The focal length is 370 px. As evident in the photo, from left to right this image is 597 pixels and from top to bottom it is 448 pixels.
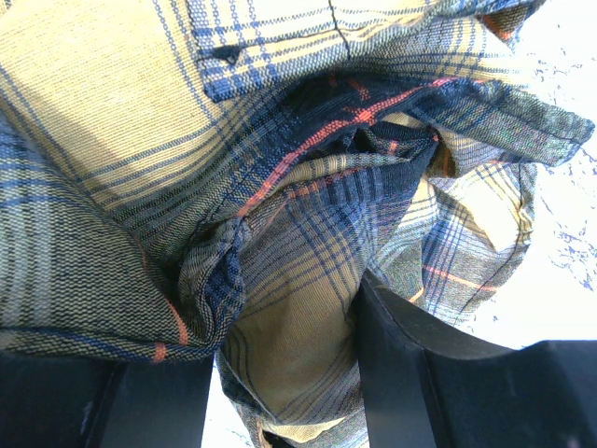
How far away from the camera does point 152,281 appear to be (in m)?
0.07

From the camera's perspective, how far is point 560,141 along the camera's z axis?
0.10 metres

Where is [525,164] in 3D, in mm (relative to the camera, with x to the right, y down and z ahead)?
(93, -27, 151)

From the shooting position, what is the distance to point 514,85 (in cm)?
9.3

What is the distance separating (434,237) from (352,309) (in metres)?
0.10

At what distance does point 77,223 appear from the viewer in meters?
0.06

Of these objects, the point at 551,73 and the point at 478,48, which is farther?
the point at 551,73

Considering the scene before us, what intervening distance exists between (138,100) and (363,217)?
0.07 m

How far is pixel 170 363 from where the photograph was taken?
0.07 meters

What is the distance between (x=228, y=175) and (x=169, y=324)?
34mm

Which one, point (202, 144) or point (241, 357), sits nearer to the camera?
point (202, 144)

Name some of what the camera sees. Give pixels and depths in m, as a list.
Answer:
- yellow-and-black plaid sleeve [307,232]: 0.100 m

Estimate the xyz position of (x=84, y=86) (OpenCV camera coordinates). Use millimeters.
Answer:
(-40, -26, 66)

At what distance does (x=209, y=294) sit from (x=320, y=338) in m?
0.04

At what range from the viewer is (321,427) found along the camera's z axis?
13.6cm

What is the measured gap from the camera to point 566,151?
10.6 centimetres

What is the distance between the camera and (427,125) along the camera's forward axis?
0.10 m

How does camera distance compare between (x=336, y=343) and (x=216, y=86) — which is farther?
(x=336, y=343)
